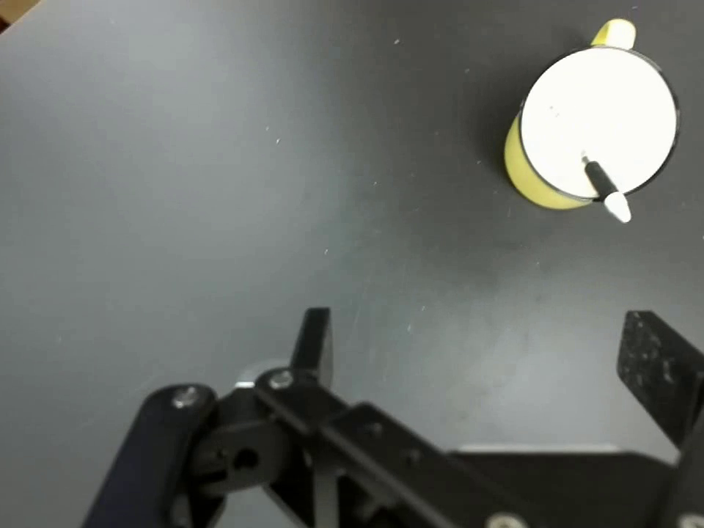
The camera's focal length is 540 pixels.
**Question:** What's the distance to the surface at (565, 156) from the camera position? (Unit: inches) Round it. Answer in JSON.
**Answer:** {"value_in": 13}

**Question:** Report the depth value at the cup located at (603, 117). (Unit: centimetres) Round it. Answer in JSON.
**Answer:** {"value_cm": 32}

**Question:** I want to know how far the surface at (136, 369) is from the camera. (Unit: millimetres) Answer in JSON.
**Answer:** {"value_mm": 437}

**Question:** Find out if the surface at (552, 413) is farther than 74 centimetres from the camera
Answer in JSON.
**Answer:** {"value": false}

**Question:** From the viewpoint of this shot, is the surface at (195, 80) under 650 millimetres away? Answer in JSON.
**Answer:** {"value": true}

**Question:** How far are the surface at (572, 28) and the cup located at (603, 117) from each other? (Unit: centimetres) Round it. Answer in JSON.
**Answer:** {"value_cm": 12}

